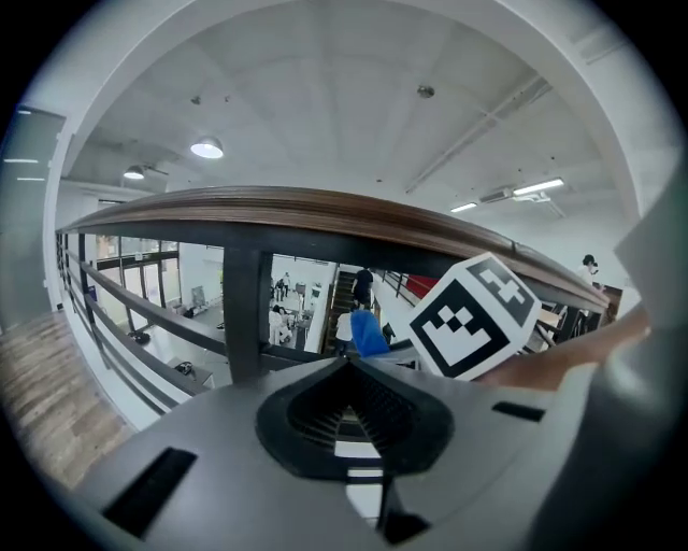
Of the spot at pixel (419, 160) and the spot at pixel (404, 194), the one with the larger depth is the spot at pixel (404, 194).
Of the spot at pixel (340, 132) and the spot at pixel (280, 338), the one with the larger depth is the spot at pixel (280, 338).
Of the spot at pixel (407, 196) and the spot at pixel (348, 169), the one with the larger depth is the spot at pixel (407, 196).
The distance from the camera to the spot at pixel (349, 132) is 3.08 m.
